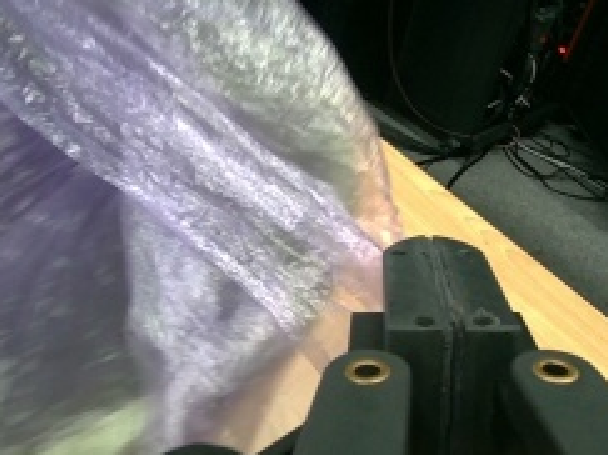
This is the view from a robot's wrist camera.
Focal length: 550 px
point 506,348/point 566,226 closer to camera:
Point 506,348
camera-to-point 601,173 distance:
5.9 feet
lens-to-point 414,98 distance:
5.5 feet
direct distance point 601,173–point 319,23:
3.6 feet
